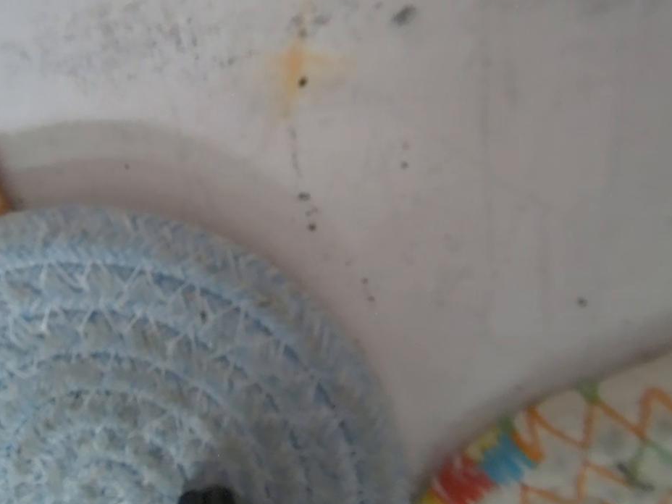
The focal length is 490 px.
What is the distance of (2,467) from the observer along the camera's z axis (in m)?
0.08

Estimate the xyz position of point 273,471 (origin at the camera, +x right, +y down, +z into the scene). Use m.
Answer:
(-0.012, 0.036, 0.086)

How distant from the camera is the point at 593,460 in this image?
88 mm

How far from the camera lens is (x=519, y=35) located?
0.07m

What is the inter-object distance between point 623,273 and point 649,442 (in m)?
0.02

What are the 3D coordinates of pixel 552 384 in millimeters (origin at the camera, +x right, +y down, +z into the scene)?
(32, 20, 90)

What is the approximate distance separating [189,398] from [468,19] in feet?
0.22

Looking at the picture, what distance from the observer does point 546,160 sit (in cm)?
7.8

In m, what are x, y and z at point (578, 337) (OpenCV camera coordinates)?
(0.035, 0.012, 0.087)

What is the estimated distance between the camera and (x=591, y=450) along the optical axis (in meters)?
0.09

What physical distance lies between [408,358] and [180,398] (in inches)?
1.54

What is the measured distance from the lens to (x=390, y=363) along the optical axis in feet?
0.29

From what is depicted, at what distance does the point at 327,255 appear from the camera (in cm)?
8.2

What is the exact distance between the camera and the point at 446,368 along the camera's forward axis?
0.292 feet

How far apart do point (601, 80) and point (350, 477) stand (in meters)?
0.07

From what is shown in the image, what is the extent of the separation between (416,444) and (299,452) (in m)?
0.02

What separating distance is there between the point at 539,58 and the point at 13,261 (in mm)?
82

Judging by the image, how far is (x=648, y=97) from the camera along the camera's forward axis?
7.6 centimetres
